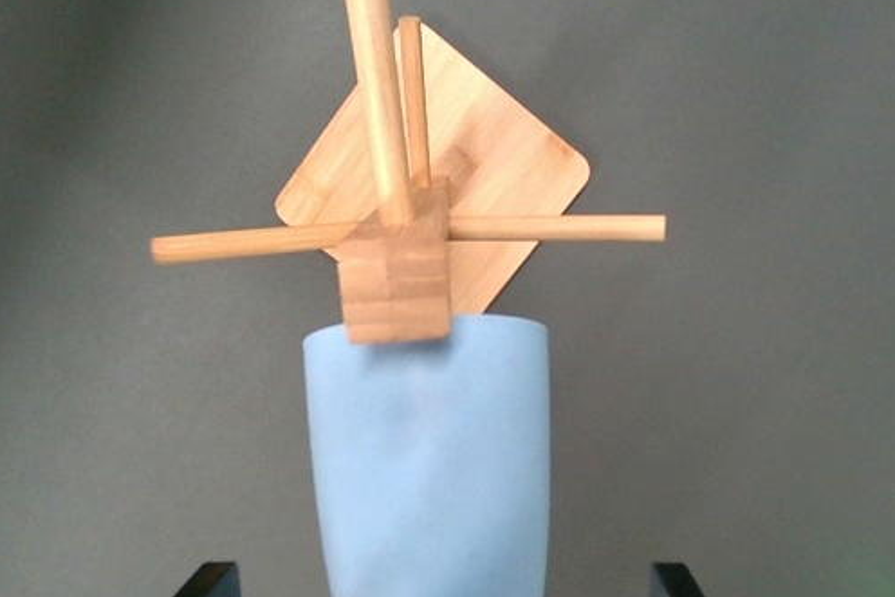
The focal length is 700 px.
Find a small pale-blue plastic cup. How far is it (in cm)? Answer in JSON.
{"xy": [426, 430], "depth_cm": 18.7}
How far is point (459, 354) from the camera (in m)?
0.186
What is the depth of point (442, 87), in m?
0.477
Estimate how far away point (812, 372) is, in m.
0.547
